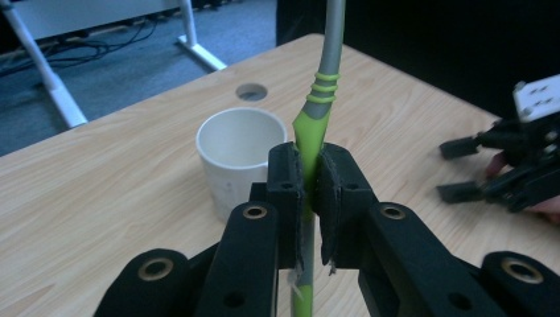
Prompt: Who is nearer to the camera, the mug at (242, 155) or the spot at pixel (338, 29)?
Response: the spot at pixel (338, 29)

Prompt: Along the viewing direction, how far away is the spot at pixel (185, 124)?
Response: around 39.1cm

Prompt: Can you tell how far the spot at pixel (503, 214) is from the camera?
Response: around 32.0cm

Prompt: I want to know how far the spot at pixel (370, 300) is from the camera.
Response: around 7.2cm

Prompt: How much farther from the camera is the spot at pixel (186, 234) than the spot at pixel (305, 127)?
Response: around 18.6cm

